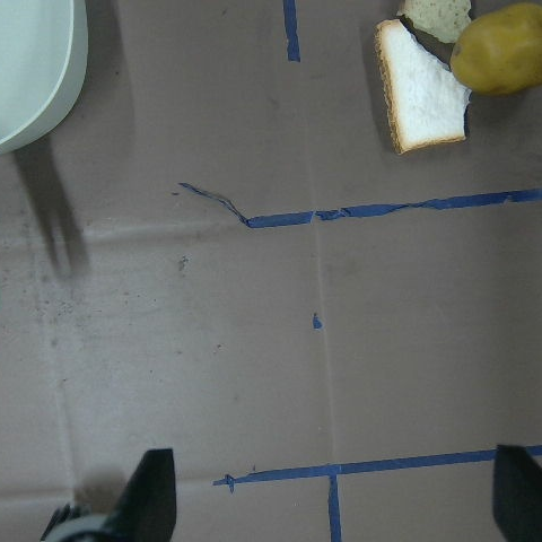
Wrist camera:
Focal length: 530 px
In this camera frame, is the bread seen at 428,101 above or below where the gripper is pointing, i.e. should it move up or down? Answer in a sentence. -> For pointing at the bread seen at 428,101, the required shift in the wrist image is up.
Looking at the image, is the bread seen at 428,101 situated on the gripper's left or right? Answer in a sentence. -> Horizontally, the bread seen at 428,101 is offset from the gripper to the right.
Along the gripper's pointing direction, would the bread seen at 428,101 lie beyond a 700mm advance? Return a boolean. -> False
